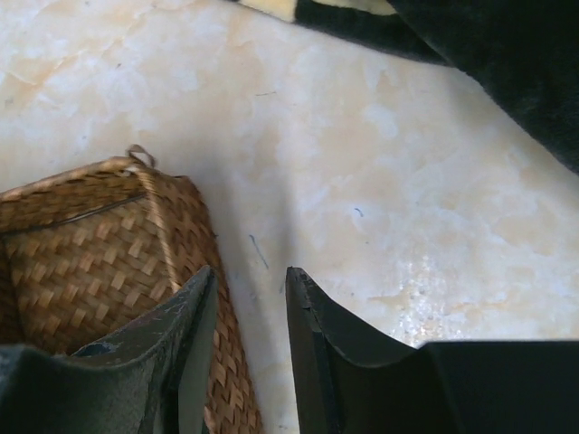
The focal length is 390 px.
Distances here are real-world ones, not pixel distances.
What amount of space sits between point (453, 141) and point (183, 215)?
164 mm

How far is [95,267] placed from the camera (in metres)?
0.252

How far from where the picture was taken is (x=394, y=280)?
23.9 cm

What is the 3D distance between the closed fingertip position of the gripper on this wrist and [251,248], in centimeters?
10.0

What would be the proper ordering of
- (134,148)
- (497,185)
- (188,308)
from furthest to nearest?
(134,148) > (497,185) > (188,308)

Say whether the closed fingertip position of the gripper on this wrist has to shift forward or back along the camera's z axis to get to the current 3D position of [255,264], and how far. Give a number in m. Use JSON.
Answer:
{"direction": "forward", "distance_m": 0.098}

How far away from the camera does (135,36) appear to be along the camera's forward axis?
259 mm

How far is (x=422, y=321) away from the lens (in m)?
0.237

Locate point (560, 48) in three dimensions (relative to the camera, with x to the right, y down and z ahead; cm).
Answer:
(10.3, -6.4, 15.5)

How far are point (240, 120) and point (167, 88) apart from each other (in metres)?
0.055

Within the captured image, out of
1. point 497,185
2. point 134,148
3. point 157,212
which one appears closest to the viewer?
point 157,212

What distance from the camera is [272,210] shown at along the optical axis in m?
0.247

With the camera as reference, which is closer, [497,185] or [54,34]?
[497,185]

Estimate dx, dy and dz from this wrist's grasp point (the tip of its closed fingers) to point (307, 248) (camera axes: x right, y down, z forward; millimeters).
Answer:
(25, -2, 96)

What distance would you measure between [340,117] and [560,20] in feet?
0.387

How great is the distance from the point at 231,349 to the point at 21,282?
0.522ft

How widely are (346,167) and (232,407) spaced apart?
0.153 metres

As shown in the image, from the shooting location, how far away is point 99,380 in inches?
1.63

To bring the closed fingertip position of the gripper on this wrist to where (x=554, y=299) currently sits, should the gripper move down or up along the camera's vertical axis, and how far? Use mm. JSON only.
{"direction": "down", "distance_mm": 26}

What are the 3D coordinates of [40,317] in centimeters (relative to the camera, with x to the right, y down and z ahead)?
(-17.2, 6.9, 25.6)

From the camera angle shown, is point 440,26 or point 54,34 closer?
point 440,26

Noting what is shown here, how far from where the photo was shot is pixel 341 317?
0.311 feet

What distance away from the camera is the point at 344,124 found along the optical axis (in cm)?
24.5

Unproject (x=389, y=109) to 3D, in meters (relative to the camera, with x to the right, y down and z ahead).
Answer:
(0.060, -0.065, 0.243)

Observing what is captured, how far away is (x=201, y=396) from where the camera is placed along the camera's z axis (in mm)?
107

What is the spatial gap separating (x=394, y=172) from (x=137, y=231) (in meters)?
0.167

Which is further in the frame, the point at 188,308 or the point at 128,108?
the point at 128,108
